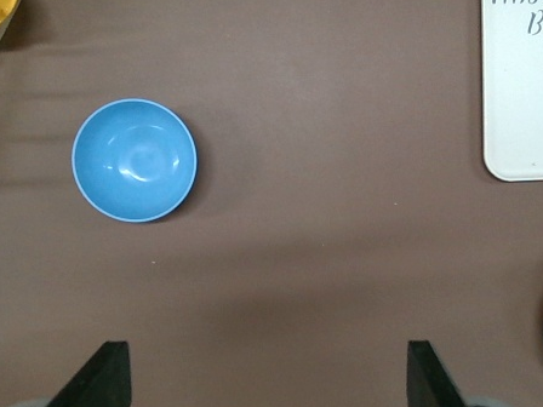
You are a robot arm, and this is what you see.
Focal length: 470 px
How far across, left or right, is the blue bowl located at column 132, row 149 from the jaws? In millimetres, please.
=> About 184 mm left.
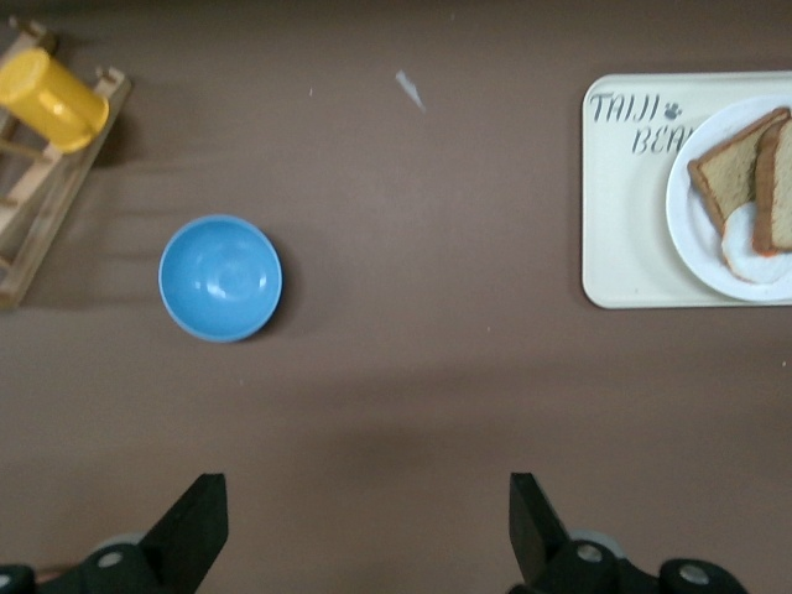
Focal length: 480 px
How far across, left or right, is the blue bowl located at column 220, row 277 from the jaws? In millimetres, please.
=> About 198 mm left.
